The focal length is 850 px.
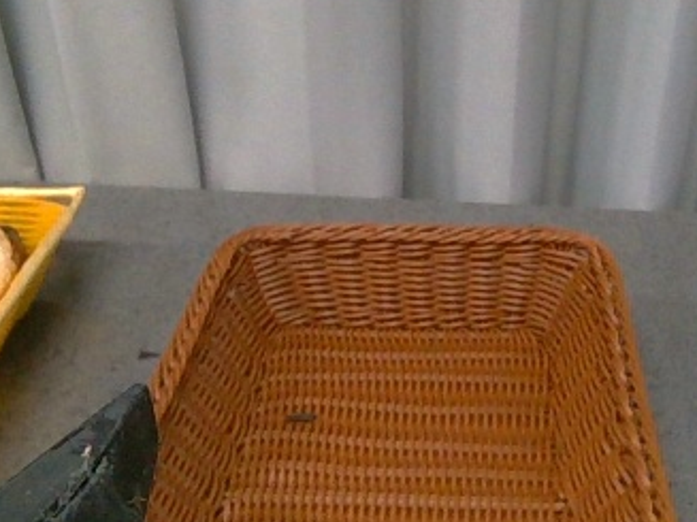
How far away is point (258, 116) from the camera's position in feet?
2.308

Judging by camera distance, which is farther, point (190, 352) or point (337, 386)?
point (337, 386)

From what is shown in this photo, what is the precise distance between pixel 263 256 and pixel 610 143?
0.319 m

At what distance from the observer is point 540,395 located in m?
0.485

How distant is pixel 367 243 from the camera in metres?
0.536

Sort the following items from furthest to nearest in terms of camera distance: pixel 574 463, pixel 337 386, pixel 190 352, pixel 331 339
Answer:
pixel 331 339
pixel 337 386
pixel 190 352
pixel 574 463

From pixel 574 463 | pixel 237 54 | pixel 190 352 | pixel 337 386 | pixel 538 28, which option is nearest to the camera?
pixel 574 463

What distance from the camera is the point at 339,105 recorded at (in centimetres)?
67.4

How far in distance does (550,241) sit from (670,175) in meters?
0.225

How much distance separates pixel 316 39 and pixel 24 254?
258 millimetres

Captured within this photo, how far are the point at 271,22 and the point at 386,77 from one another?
98mm

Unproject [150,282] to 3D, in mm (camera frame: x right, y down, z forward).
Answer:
(-142, 15, 629)

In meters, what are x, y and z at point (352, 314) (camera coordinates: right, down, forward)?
(0.004, 0.034, 0.549)

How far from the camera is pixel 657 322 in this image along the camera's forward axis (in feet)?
1.836

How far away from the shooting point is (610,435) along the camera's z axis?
1.310 ft

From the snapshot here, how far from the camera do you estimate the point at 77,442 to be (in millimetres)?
94

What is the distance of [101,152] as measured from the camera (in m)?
0.731

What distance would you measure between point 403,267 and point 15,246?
0.868 feet

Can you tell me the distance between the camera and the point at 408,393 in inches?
19.43

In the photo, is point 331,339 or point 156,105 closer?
point 331,339

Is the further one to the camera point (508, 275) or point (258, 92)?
point (258, 92)

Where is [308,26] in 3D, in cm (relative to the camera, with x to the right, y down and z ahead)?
(-3.0, -17.7, 63.5)

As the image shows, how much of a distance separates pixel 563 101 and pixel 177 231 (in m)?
0.330
